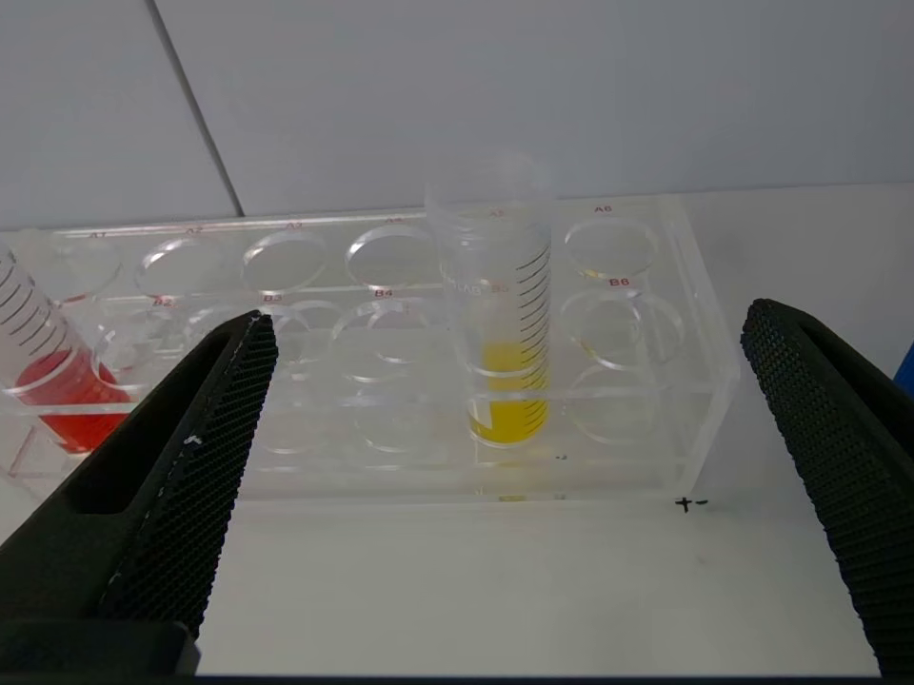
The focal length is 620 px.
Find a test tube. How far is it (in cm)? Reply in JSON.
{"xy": [488, 198], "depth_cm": 16.0}
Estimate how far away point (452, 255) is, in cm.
14.9
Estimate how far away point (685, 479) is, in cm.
21.3
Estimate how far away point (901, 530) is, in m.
0.079
